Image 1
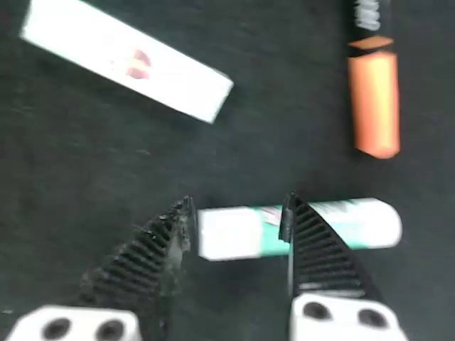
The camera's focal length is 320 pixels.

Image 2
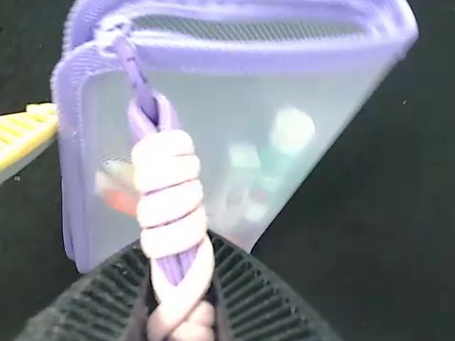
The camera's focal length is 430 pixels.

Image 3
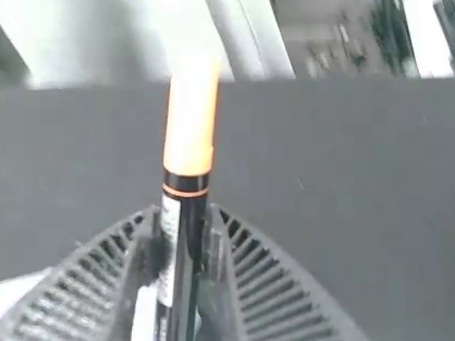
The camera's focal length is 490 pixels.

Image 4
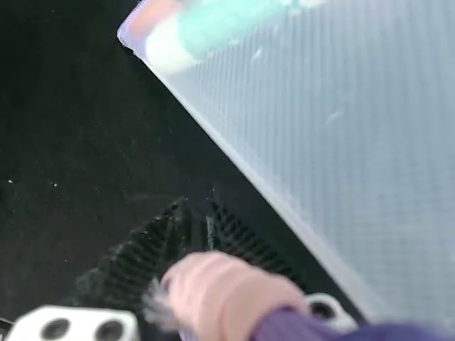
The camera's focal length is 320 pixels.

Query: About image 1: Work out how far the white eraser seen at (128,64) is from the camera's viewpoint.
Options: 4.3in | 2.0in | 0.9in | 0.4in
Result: 4.3in
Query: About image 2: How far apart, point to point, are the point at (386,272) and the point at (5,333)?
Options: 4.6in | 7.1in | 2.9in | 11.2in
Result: 11.2in
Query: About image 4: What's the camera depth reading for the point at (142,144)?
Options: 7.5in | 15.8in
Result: 7.5in
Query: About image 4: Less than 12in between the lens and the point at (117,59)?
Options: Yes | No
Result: Yes
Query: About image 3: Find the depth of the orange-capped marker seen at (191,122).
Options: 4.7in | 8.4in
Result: 4.7in
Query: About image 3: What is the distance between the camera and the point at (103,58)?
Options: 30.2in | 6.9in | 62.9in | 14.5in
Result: 30.2in
